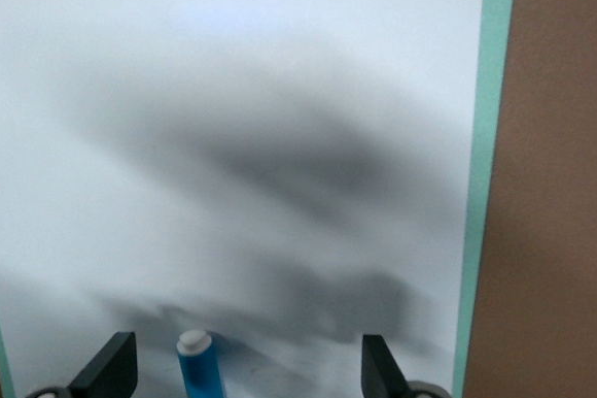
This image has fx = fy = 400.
TCP correction for the blue marker @ (198, 359): Left 1 inch, then down 0 inches.
the blue marker @ (198, 359) camera distance: 7 inches.
